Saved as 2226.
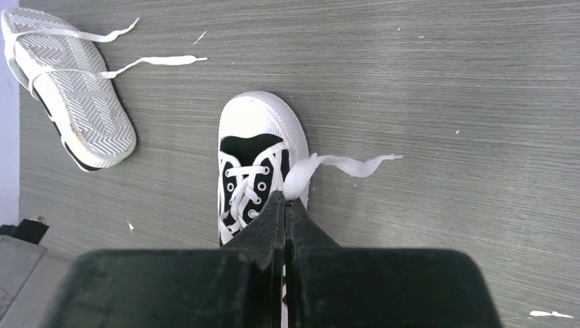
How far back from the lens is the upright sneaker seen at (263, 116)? roughly 0.291 metres
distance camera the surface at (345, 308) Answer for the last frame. roughly 0.030 metres
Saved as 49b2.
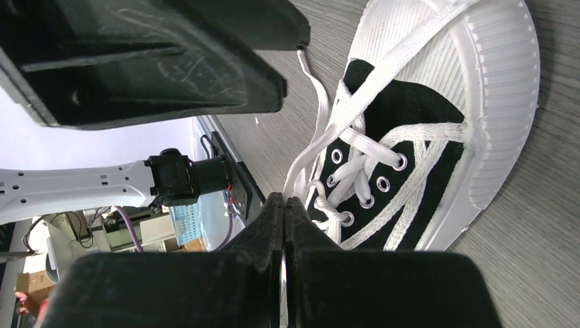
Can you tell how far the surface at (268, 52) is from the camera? roughly 0.339 metres
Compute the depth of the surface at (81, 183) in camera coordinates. roughly 0.395 metres
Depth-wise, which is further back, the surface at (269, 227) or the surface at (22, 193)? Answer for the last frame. the surface at (22, 193)
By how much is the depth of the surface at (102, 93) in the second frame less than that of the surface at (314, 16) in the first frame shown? 0.194 metres
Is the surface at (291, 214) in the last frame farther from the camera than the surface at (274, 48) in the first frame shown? no
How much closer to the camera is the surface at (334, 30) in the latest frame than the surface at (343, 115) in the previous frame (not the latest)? 0.067 metres
